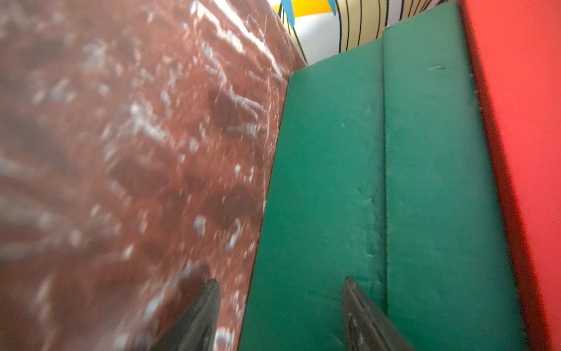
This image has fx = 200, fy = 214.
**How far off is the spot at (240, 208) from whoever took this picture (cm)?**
12.5 cm.

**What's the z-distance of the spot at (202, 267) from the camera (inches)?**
4.0 in.

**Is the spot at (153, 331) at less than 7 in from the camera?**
Yep.

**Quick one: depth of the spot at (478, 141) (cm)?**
8.6 cm.

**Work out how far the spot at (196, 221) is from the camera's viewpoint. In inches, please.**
3.9 in.

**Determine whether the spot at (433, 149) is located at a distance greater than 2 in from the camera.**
Yep.

